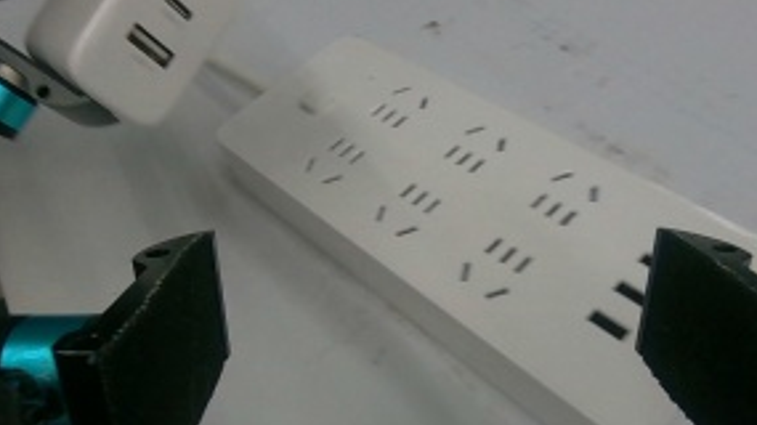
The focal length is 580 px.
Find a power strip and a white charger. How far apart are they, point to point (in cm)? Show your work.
Power strip: pixel (487, 224), depth ≈ 20.3 cm
White charger: pixel (120, 14), depth ≈ 17.2 cm
Difference in the image plane ≈ 12.9 cm
Depth difference = 20.3 - 17.2 = 3.1 cm
Distance = √(difference in the image plane² + depth difference²) = √(12.9² + 3.1²) = 13.3 cm
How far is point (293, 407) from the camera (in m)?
0.210
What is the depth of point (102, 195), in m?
0.291
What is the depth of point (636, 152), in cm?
24.7
